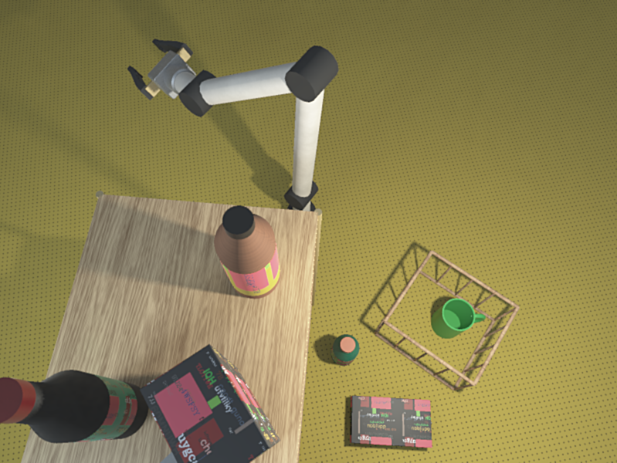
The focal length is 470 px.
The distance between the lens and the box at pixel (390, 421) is 96.9cm.
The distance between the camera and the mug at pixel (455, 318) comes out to 109.0cm.
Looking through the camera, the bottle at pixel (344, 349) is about 94.2cm away.
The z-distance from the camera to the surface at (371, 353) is 106.0cm.
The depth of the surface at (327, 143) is 127.7cm.
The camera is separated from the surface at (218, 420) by 36.2cm.
